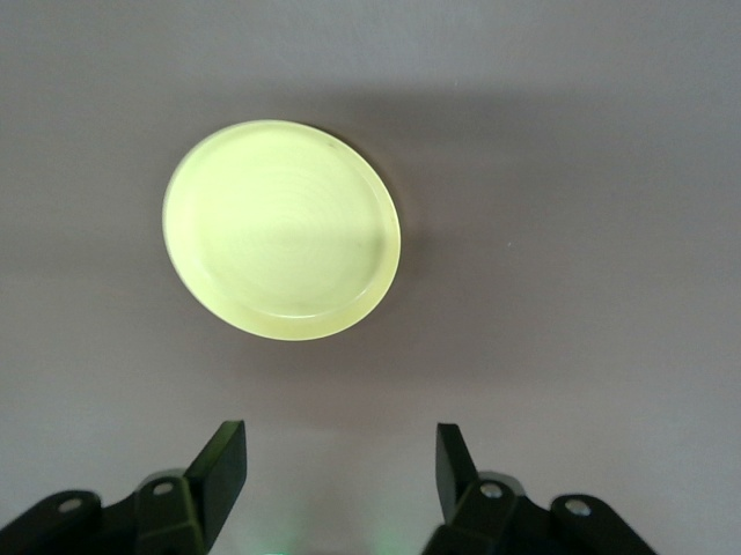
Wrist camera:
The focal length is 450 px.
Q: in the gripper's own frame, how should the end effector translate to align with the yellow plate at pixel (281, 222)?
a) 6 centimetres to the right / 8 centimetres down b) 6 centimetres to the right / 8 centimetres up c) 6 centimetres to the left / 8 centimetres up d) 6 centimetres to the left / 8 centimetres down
c) 6 centimetres to the left / 8 centimetres up
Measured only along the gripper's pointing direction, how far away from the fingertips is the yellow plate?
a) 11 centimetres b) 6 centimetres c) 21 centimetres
c) 21 centimetres
